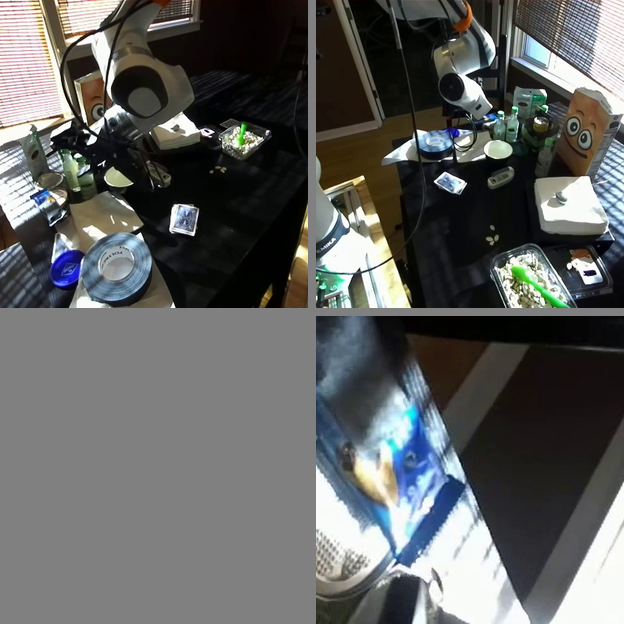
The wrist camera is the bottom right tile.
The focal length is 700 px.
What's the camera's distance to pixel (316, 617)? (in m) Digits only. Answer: 0.317
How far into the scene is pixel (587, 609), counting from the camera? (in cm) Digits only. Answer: 148.3
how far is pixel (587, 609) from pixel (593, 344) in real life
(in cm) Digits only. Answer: 84.8
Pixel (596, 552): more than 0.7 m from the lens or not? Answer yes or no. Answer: Yes
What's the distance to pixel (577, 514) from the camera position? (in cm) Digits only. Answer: 152.0
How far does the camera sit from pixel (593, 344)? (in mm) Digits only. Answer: 764
